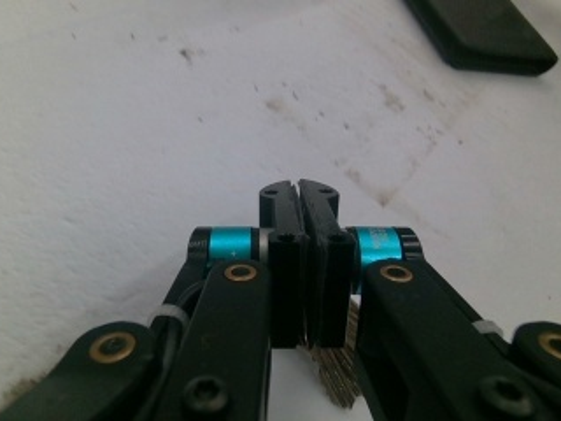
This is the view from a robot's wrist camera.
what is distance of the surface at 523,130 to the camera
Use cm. About 25.0 cm.
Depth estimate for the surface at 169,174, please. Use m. About 0.147 m.
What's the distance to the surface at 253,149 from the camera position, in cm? About 16.8 cm.
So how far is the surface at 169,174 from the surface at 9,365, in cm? About 8.0 cm.
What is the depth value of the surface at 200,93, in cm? About 17.6 cm.
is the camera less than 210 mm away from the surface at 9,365 Yes.
